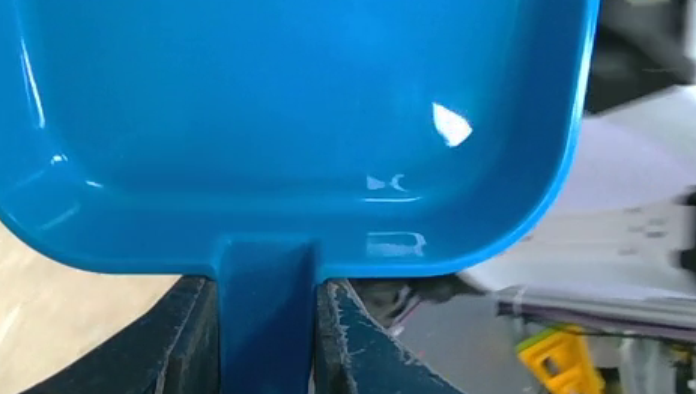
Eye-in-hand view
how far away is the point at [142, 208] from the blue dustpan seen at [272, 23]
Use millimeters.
49 millimeters

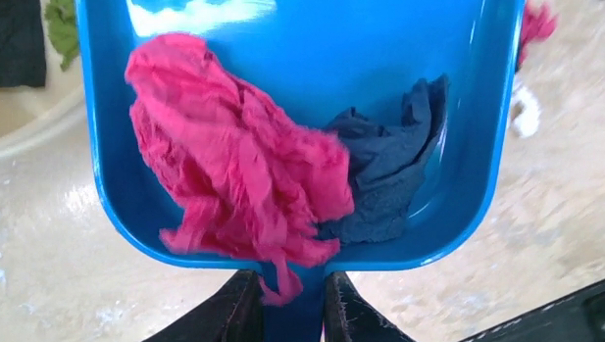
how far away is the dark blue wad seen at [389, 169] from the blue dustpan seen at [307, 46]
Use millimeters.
46 millimeters

